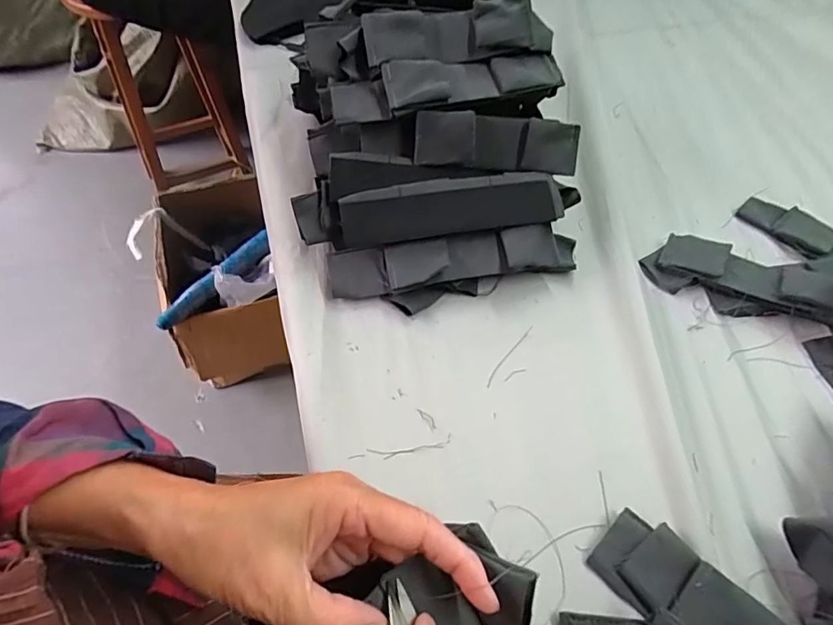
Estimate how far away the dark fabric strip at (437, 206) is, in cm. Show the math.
Edge pixels: (340, 221), (559, 192)
Real span ≈ 19.0 cm
Apparent span = √((559 - 340)² + (221 - 192)²) = 221 px
Focal length ≈ 510 px
Distance = focal length · real span / apparent span = 510 · 19.0 / 221 = 43.8 cm
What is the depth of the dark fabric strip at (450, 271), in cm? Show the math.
Edge pixels: (329, 289), (572, 256)
Real span ≈ 21.1 cm
Apparent span = √((572 - 329)² + (289 - 256)²) = 245 px
Distance = focal length · real span / apparent span = 510 · 21.1 / 245 = 43.9 cm
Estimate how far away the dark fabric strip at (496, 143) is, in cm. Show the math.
Edge pixels: (415, 136), (578, 148)
Real span ≈ 14.4 cm
Apparent span = √((578 - 415)² + (148 - 136)²) = 163 px
Distance = focal length · real span / apparent span = 510 · 14.4 / 163 = 45.1 cm
